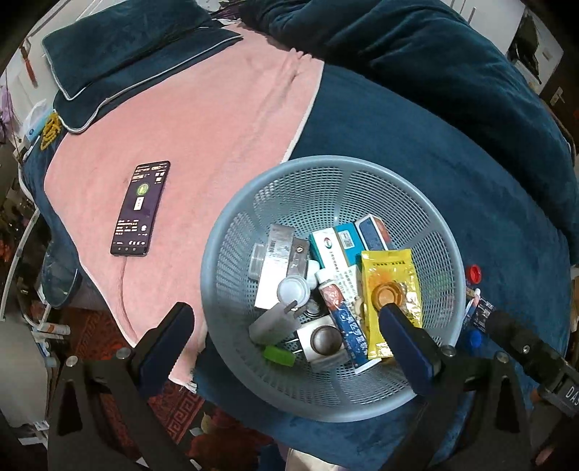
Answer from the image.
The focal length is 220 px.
how far between the green lid at [279, 354] and the point at [453, 154]
In meters, please. Tell me briefly.
Answer:
Estimated: 0.520 m.
how far between the phone at [140, 208] and the pink towel at [203, 120]
In meters, please. Tell me briefly.
Answer:
Estimated: 0.203 m.
how far between the yellow packet at [393, 268] and the point at [229, 362]
In meters, please. Tell me briefly.
Answer:
Estimated: 0.173 m.
